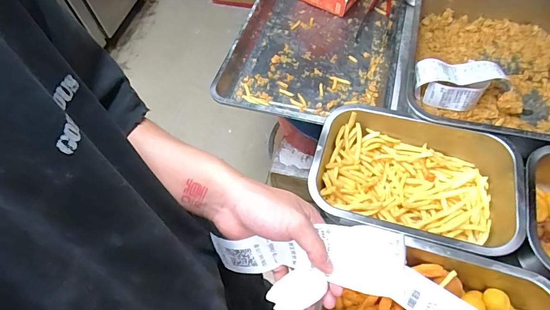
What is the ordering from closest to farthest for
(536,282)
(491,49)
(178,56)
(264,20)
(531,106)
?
(536,282) → (531,106) → (491,49) → (264,20) → (178,56)

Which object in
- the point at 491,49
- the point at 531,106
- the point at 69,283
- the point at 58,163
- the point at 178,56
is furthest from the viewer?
the point at 178,56

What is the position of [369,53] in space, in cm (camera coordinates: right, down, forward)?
(23.8, -25.6, 88.9)

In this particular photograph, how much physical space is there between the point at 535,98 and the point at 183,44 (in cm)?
192.7

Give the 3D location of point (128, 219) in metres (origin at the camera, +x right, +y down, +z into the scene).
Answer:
(-0.108, 0.046, 0.275)

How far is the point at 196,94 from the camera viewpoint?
2114 mm

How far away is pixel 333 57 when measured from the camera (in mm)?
899

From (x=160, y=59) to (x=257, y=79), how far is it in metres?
1.55

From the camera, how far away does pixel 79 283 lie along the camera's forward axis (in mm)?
212

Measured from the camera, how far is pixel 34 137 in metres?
0.22

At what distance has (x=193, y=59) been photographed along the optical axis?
2.15 m

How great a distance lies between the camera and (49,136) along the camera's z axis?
0.23m

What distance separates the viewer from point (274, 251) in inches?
15.28

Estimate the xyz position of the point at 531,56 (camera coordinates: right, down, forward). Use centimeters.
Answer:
(55.5, -21.3, 75.4)

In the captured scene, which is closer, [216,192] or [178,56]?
[216,192]

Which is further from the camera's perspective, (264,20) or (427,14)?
(264,20)

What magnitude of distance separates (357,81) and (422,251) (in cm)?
45.5

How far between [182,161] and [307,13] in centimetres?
78.2

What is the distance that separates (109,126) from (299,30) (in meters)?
0.75

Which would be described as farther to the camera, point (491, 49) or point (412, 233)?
point (491, 49)

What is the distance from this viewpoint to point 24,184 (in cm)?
20.9

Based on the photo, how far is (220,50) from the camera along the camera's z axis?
2101 mm

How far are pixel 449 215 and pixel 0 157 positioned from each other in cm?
60.9
